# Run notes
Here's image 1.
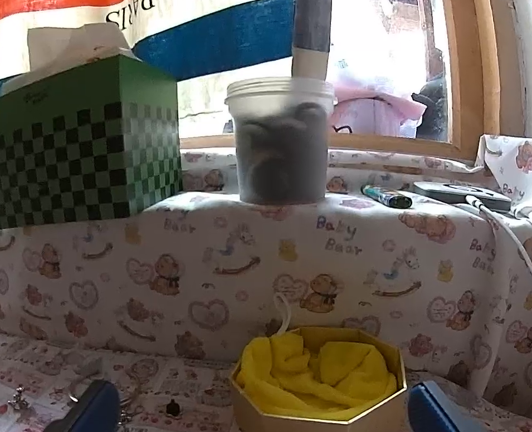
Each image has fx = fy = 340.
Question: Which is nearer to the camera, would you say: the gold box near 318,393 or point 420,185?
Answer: gold box near 318,393

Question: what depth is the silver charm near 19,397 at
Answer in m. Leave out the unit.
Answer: 0.202

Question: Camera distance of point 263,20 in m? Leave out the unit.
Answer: 0.277

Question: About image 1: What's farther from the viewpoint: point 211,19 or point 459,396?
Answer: point 211,19

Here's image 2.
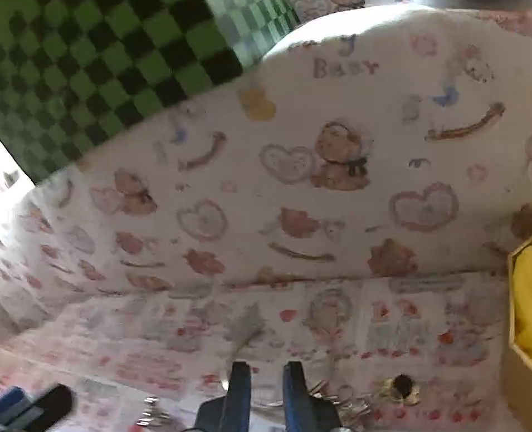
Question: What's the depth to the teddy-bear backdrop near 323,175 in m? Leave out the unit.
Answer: 0.166

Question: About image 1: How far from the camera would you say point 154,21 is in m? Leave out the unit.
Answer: 0.317

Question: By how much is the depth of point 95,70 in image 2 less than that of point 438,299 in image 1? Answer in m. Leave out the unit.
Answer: 0.124

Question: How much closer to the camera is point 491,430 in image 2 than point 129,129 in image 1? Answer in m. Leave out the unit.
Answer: 0.148

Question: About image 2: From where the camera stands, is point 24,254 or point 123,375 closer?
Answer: point 123,375

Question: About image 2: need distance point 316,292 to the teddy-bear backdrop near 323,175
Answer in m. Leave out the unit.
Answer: 0.082

